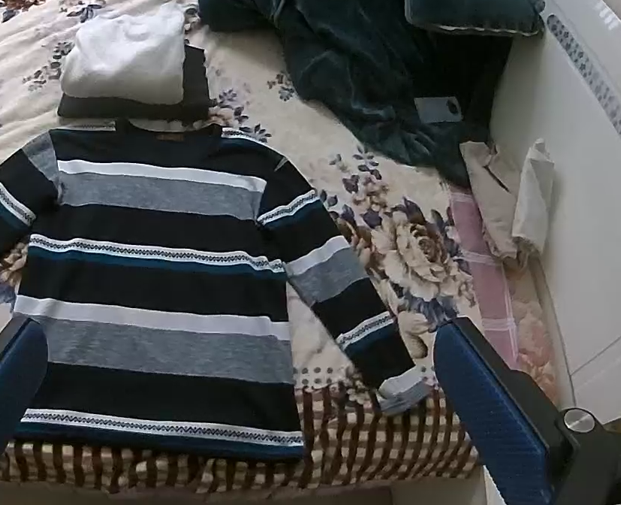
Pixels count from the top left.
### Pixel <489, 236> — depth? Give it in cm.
92.6 cm

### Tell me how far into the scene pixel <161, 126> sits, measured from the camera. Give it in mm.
844 mm

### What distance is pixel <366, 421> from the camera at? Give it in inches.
26.1 in

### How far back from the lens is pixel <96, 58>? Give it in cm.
75.5 cm

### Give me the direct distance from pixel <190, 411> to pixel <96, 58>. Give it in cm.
65.9 cm

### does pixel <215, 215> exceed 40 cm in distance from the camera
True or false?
true

